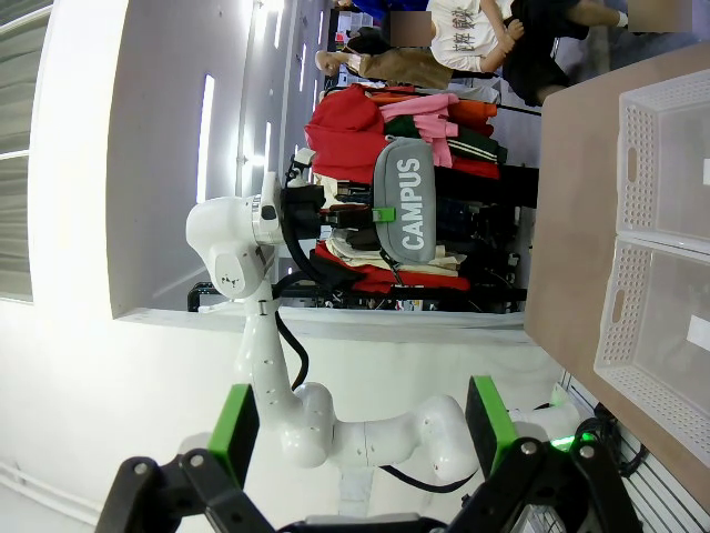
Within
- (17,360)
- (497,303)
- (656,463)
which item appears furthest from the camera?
(497,303)

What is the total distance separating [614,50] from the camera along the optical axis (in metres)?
1.548

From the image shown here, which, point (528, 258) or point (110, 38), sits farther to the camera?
point (528, 258)

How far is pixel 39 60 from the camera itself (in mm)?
1662

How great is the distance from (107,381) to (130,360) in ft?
0.776

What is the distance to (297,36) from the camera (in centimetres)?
501.7

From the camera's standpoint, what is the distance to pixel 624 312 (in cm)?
51.6

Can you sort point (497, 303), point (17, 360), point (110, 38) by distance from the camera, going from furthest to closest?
point (497, 303) → point (17, 360) → point (110, 38)

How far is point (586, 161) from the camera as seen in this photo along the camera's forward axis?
2.254 feet

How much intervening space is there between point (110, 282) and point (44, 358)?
2.414 ft

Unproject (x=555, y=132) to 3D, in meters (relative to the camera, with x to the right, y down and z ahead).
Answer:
(0.458, -0.323, 0.807)

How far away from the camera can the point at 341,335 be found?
1911 mm

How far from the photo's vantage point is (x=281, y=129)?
5076 millimetres

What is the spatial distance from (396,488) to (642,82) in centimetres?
220.2

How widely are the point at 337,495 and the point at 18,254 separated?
8.283 feet

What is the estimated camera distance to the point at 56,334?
1823 mm

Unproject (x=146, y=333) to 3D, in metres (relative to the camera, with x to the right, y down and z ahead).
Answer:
(-1.060, 0.306, 1.839)

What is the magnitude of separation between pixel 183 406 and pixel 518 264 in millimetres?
2515

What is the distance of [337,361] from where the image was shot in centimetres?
187.8

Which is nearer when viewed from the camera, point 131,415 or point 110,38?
point 110,38

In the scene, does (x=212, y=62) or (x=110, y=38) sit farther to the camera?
(x=212, y=62)

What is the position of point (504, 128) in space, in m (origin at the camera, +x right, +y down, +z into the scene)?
(1.268, -1.238, 3.123)

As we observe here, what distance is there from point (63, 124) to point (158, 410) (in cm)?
162.4
